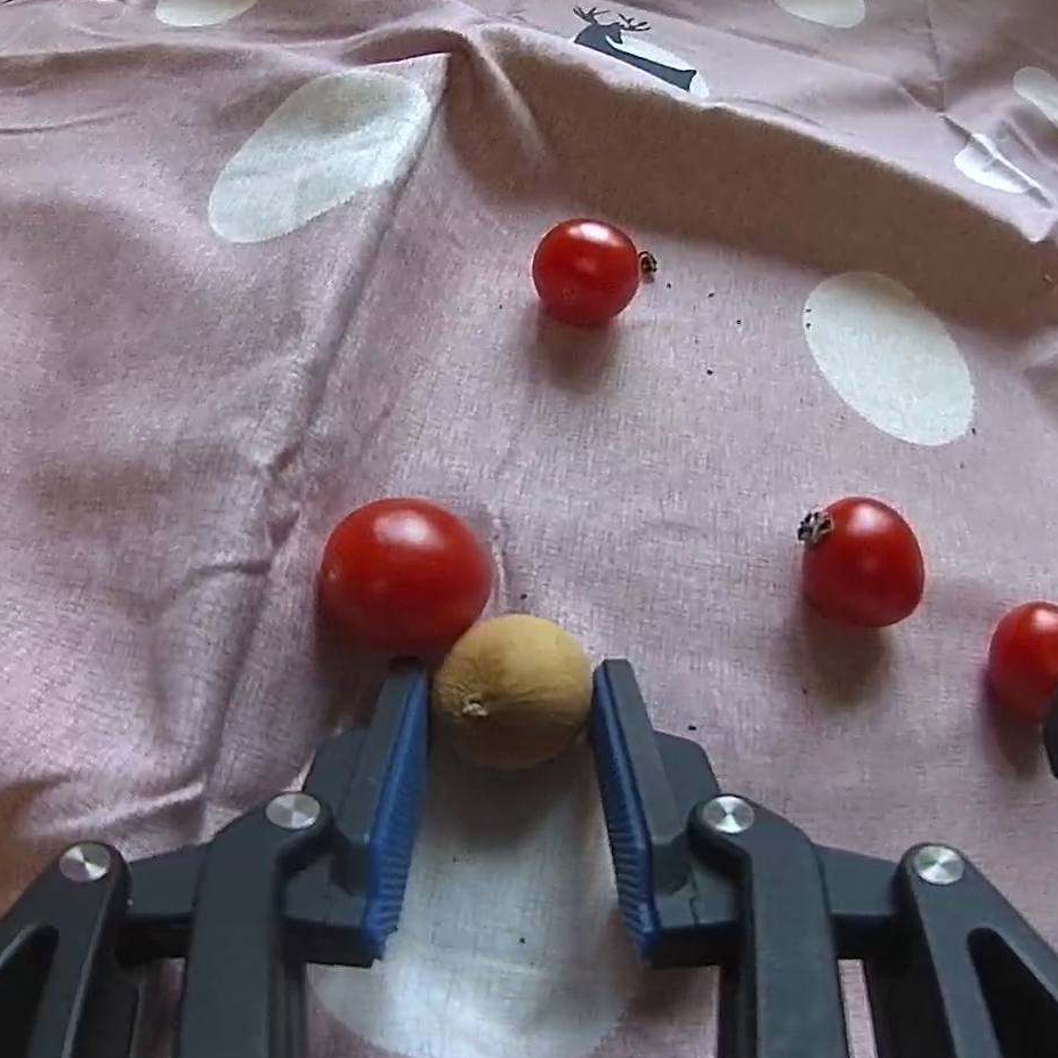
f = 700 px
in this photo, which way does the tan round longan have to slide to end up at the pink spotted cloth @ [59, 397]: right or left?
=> left
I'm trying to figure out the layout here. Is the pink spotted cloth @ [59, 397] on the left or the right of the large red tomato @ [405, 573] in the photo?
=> left
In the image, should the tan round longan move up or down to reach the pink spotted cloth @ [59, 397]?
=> up
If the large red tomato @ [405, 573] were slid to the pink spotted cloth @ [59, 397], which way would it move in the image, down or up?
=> up
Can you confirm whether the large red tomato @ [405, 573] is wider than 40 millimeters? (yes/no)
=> no
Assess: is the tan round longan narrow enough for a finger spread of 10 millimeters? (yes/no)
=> no
